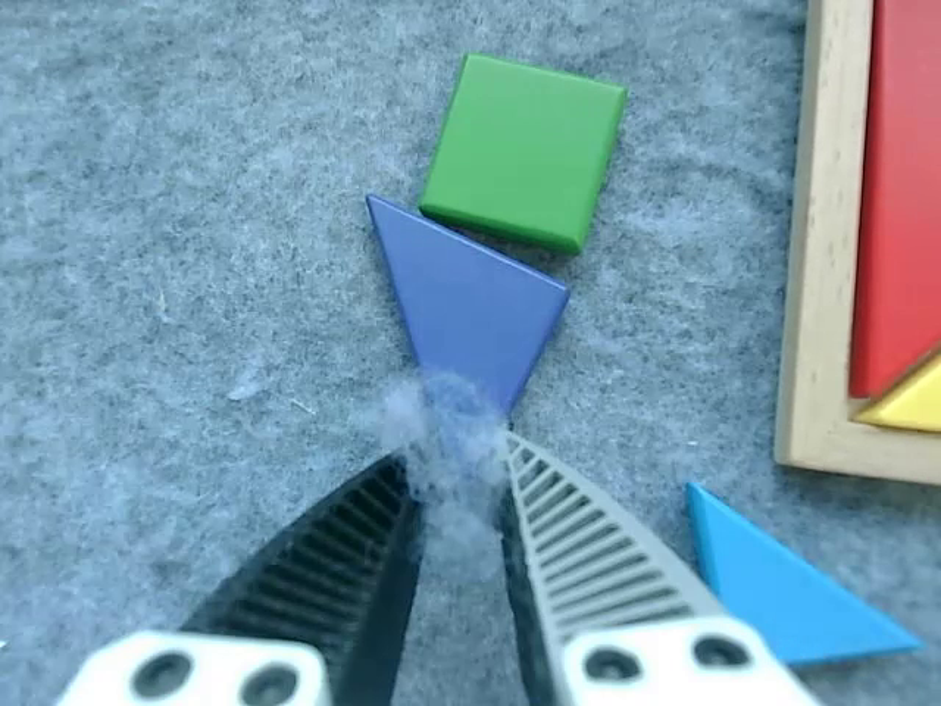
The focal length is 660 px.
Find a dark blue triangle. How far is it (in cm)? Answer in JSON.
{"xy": [471, 303], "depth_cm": 13.1}
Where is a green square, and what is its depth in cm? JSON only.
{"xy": [522, 150], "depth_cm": 13.3}
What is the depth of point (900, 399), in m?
0.12
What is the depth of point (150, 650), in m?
0.07
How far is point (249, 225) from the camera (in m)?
0.15
